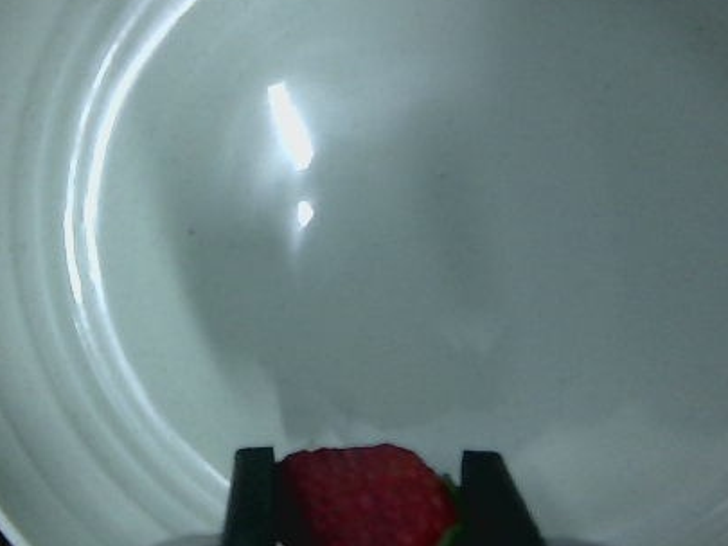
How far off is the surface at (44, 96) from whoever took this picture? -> Around 15.9 centimeters
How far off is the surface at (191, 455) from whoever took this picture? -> Around 19.5 centimeters
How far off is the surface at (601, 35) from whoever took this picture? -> Around 15.5 centimeters
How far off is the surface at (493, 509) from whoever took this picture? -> Around 12.7 centimeters
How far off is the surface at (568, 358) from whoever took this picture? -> Around 18.3 centimeters
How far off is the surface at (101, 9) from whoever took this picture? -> Around 15.4 centimeters
